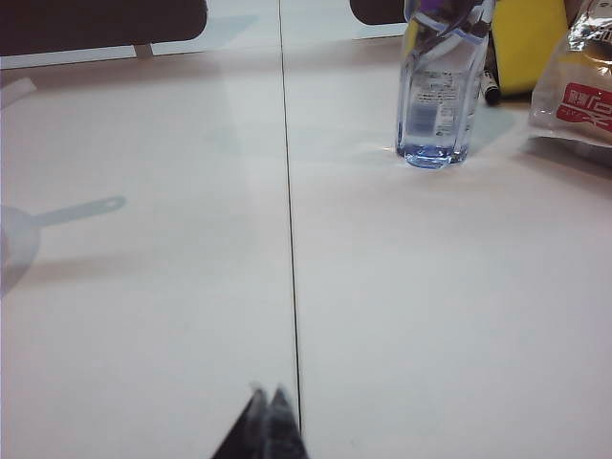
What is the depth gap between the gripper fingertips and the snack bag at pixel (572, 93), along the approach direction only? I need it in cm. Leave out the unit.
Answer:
27.5
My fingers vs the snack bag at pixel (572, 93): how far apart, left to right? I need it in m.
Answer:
right: 0.199
